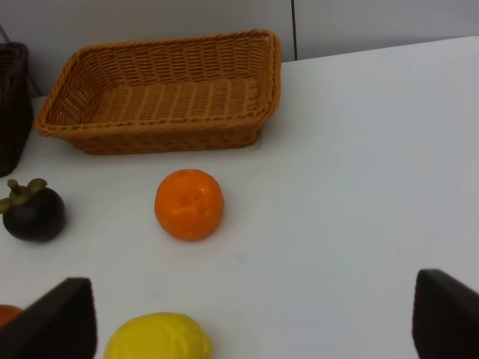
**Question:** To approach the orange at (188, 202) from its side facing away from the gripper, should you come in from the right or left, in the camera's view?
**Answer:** left

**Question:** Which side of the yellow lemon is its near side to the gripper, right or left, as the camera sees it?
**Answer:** right

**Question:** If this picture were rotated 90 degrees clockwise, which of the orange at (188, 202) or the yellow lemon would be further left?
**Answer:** the yellow lemon

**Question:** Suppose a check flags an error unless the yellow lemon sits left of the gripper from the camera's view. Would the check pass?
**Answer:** yes

